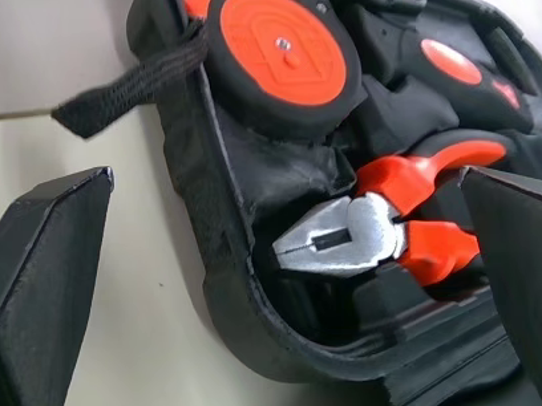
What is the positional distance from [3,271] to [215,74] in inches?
3.47

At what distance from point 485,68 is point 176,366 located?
0.208 m

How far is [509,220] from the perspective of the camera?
9.0cm

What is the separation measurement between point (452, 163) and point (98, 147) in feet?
0.415

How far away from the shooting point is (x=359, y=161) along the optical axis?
17.9cm

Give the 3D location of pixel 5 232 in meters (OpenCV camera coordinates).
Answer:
(-0.037, 0.004, 0.071)

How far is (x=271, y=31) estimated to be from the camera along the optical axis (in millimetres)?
159

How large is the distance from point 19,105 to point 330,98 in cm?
8.8

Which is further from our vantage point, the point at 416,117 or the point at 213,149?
the point at 416,117

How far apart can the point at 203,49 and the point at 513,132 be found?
0.558ft

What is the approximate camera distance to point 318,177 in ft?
0.508

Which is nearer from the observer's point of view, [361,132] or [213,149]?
[213,149]

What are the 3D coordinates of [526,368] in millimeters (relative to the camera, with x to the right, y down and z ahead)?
(40, 26, 86)

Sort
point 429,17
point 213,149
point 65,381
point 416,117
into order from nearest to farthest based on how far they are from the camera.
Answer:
point 65,381 → point 213,149 → point 416,117 → point 429,17

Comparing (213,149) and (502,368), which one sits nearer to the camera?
(213,149)

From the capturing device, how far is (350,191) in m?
0.165

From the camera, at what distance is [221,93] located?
0.460ft

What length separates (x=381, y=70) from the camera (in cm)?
19.5

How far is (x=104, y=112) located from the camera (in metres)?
0.077

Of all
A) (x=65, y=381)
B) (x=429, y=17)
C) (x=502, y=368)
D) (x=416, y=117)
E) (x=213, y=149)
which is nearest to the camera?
(x=65, y=381)

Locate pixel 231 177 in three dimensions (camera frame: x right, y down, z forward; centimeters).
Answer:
(-1.0, -0.6, 12.6)

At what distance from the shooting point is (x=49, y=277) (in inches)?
2.85
